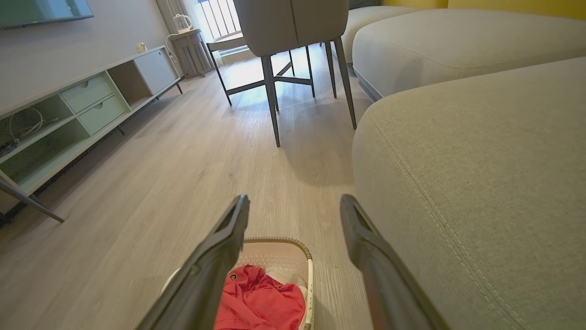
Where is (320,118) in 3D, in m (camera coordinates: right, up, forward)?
(0.158, 0.249, 1.285)

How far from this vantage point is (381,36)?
1.083m

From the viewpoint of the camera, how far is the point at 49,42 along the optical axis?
1.565 metres

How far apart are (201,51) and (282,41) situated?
2.482m

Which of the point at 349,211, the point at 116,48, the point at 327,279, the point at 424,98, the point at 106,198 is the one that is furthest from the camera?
the point at 116,48

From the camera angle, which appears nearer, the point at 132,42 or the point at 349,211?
the point at 349,211

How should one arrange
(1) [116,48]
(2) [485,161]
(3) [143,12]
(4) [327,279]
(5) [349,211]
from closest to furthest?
(5) [349,211]
(2) [485,161]
(4) [327,279]
(1) [116,48]
(3) [143,12]

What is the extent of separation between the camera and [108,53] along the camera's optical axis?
2.086m

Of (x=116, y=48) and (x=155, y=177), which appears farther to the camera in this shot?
(x=116, y=48)

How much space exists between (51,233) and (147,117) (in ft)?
4.716

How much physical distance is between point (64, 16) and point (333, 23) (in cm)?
223.4

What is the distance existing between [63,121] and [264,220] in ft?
4.737

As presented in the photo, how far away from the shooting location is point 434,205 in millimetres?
281

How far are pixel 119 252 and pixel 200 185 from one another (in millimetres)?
379

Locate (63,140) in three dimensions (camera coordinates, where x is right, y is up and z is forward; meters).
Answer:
(-1.529, 0.153, 1.463)

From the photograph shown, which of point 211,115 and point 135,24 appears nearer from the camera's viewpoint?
point 211,115

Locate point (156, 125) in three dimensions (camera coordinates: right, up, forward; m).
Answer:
(-1.147, 0.314, 1.907)

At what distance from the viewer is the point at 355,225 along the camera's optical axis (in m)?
0.091

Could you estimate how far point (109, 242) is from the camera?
86.7cm

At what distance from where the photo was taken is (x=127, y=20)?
94.84 inches

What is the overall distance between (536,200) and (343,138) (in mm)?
858

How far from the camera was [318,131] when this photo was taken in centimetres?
117.2

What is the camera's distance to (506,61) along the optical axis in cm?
56.0
